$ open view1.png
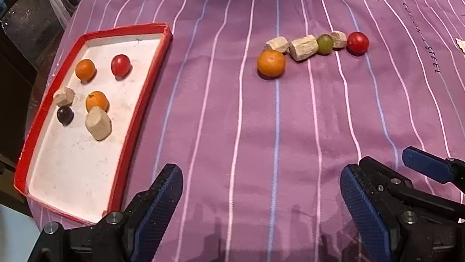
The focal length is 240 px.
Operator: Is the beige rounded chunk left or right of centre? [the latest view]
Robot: left
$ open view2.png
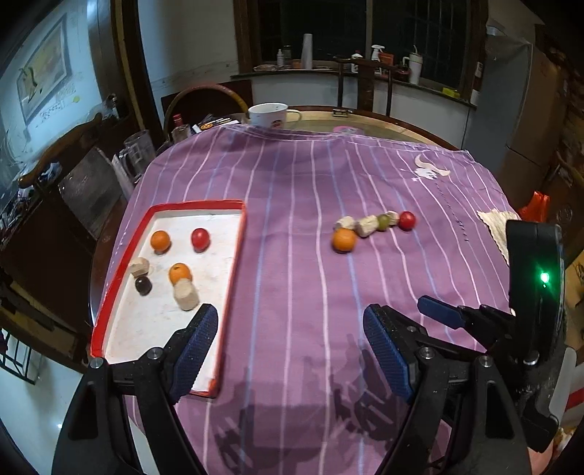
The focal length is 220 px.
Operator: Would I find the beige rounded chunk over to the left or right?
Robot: left
